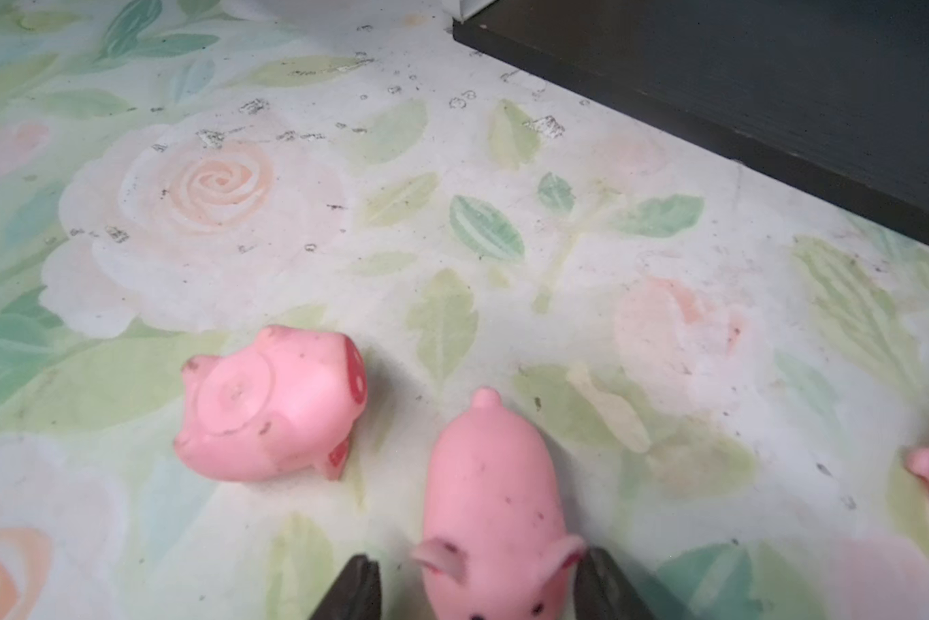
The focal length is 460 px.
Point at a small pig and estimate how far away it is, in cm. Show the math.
Position in the image: (275, 401)
Endpoints: (186, 395), (358, 416)
Span in pixels = sqrt((358 - 186)^2 + (416 - 395)^2) = 173 px
Real span ≈ 3.9 cm
Depth = focal length * real span / span in pixels = 460 * 3.9 / 173 = 10.4 cm
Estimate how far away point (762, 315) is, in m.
0.15
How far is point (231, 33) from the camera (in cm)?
24.0
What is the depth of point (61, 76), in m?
0.22
